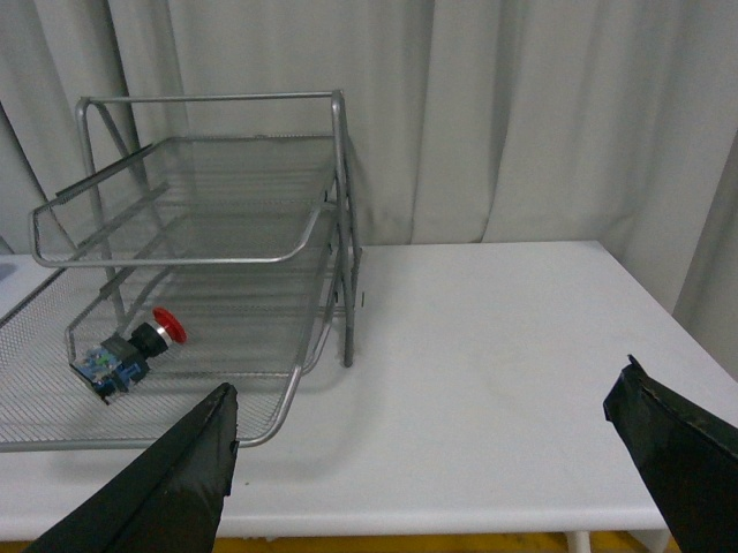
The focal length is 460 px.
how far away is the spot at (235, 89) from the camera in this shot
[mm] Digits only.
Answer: 597
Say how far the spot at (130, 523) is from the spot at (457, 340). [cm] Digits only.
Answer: 49
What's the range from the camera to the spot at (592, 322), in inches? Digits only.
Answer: 22
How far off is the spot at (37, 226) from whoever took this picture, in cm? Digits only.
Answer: 40
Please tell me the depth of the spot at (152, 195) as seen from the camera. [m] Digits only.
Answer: 0.61
